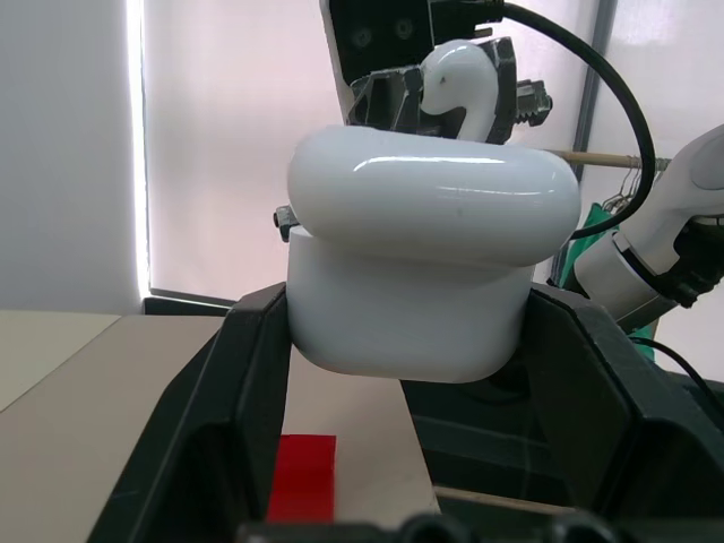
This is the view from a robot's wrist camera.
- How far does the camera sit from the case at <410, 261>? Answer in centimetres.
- The case at <410, 261> sits about 8.5 cm away.
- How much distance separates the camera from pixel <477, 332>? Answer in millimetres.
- I'd say 89 mm.
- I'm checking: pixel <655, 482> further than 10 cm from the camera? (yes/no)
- No
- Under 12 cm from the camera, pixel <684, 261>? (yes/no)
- No
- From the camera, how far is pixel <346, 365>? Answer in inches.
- 3.6 in, roughly.
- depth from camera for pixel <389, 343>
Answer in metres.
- About 0.090 m from the camera.
